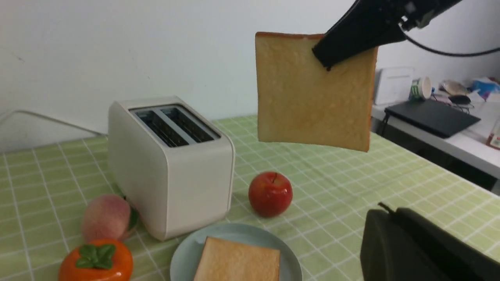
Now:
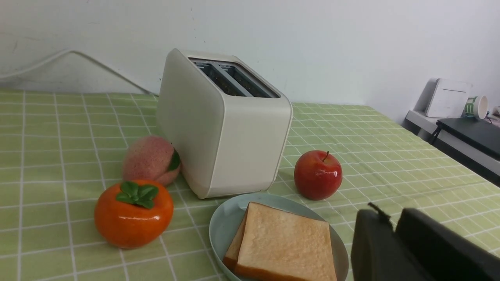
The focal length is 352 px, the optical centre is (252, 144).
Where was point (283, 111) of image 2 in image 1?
[225, 149]
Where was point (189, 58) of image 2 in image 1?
[129, 110]
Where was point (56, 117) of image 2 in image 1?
[10, 181]
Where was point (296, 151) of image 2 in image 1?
[252, 169]
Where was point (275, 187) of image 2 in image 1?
[232, 211]
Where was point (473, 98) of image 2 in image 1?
[417, 80]
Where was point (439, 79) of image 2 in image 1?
[382, 69]
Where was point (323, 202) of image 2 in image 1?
[279, 218]
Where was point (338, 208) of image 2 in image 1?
[292, 221]
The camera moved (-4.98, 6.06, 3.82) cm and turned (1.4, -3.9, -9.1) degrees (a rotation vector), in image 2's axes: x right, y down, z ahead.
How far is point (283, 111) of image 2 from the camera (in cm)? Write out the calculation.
Match in image 1: (225, 149)
Lens distortion: small
With the camera's turn undone = (225, 149) rotated by (-1.4, 3.9, 9.1) degrees = (248, 155)
Disparity in y = 155 − 111 = 44 px
Pixels from centre = 155 − 144 = 11 px
Depth = (focal length × move down − pixels from centre × move ahead) ÷ disparity = (352 × 6.06 − 11 × 3.82) ÷ 44 = (2133.12 − 42.02) ÷ 44 = 2091.1 ÷ 44 = 47.5 cm
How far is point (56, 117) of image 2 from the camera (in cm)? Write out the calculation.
Match in image 1: (10, 181)
Lens distortion: small
With the camera's turn undone = (10, 181) rotated by (-1.4, 3.9, 9.1) degrees = (40, 153)
Disparity in y = 153 − 117 = 36 px
Pixels from centre = 153 − 144 = 9 px
Depth = (focal length × move down − pixels from centre × move ahead) ÷ disparity = (352 × 6.06 − 9 × 3.82) ÷ 36 = (2133.12 − 34.38) ÷ 36 = 2098.74 ÷ 36 = 58.3 cm
